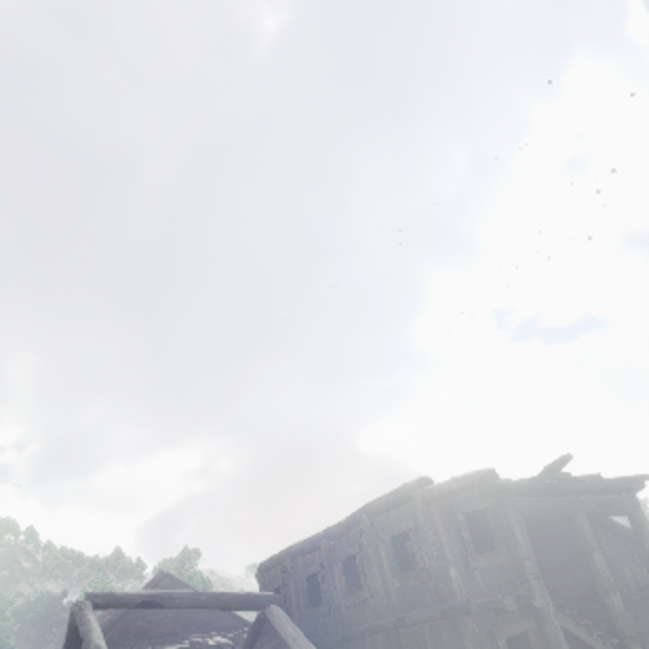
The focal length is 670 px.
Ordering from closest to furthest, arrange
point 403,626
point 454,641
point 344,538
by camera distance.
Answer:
1. point 454,641
2. point 403,626
3. point 344,538

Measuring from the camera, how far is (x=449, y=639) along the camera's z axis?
1461 centimetres

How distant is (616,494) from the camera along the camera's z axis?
64.1ft

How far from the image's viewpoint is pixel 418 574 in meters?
15.6

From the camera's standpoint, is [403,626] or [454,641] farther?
[403,626]

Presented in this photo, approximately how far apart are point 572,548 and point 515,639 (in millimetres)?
5609

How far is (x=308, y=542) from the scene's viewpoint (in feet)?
64.8

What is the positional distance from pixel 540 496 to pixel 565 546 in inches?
103

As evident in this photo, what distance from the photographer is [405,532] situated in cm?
1624

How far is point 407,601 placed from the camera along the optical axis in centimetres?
1591

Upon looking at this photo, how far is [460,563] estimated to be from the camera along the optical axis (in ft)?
50.2

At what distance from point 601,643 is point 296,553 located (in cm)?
839

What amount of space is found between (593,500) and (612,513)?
2.36ft

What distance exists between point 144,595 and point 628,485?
1298 centimetres

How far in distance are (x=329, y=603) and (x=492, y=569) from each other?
16.9 feet

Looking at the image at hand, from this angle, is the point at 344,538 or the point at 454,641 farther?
the point at 344,538

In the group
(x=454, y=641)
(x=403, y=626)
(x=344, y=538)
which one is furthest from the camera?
(x=344, y=538)

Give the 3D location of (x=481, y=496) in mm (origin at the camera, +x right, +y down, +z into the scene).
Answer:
(3657, 4375, 16720)

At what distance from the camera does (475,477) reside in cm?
1684

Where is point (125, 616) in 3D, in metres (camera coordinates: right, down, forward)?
(-8.83, 13.25, 27.43)

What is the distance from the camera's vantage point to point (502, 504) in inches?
659

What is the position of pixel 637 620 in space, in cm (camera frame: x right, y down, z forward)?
(873, 872, 2001)
